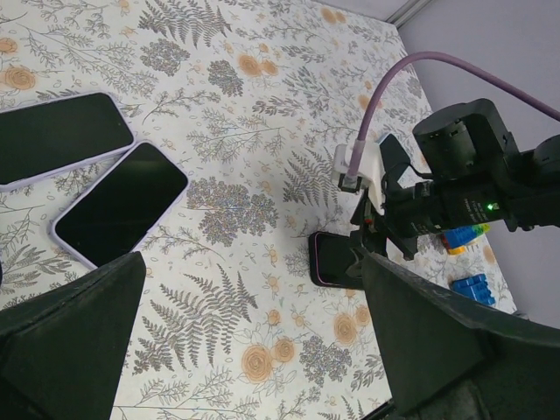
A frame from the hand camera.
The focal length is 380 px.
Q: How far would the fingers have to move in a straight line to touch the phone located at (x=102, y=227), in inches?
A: 10.4 in
